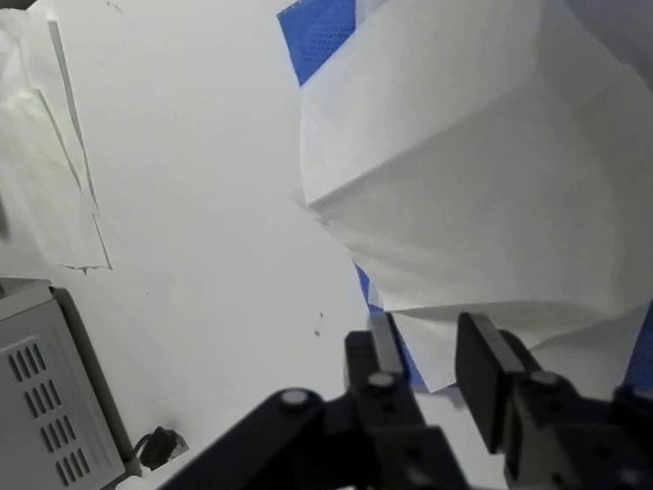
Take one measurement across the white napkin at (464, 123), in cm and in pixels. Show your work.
Physical size ≈ 17.6 cm
Opposite edges: (383, 4), (599, 321)
Size in pixels = √((599 − 383)² + (321 − 4)²) = 384 px
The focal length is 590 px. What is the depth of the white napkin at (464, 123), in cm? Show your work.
Distance = focal length × physical size / size in pixels = 590 × 17.6 / 384 = 27.0 cm
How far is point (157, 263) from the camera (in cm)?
56.6
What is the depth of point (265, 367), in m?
0.51
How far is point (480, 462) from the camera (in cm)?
37.9
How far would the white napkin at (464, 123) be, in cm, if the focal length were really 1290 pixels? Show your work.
Distance = focal length × physical size / size in pixels = 1290 × 17.6 / 384 = 59.1 cm
